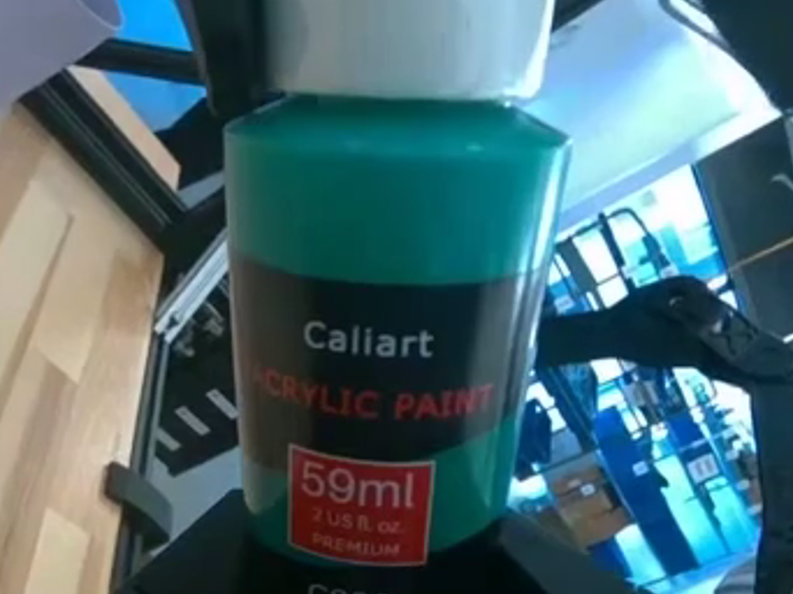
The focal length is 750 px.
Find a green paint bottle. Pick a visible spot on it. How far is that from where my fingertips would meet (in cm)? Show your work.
Where the fingertips would meet: at (373, 514), depth ~ 11.0 cm
Green paint bottle: at (395, 177), depth ~ 6.6 cm
Forward = object depth - fingertip depth = 6.6 - 11.0 = -4.4 cm
Right of the fingertips ~ -0.2 cm
Down from the fingertips ~ -3.7 cm
Straight-line distance = sqrt(forward**2 + right**2 + down**2) = sqrt((-4.4)**2 + (-0.2)**2 + (-3.7)**2) = 5.8 cm
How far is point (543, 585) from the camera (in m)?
0.08
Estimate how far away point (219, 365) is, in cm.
77.1
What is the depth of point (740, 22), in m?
0.07
